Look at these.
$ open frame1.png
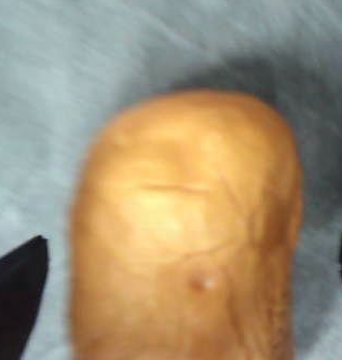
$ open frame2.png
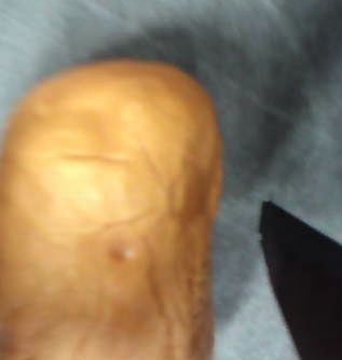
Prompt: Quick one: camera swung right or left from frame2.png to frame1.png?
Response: left

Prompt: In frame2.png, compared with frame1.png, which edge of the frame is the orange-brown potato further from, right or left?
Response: right

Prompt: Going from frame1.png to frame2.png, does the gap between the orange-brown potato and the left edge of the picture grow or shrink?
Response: shrink

